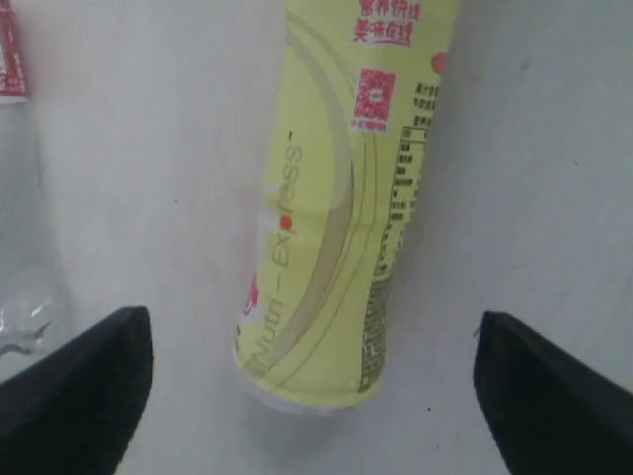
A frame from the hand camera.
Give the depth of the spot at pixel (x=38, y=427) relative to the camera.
Estimated at 7.3 centimetres.
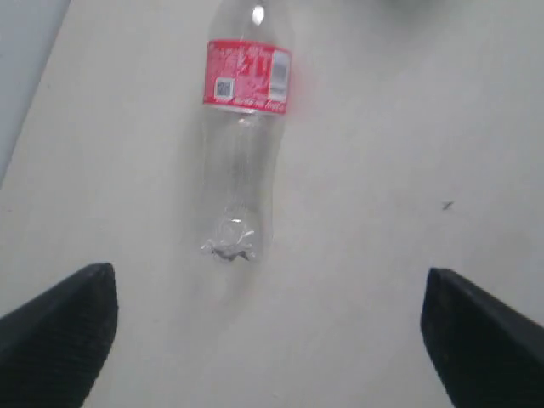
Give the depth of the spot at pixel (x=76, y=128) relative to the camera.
Estimated at 41.3 centimetres.
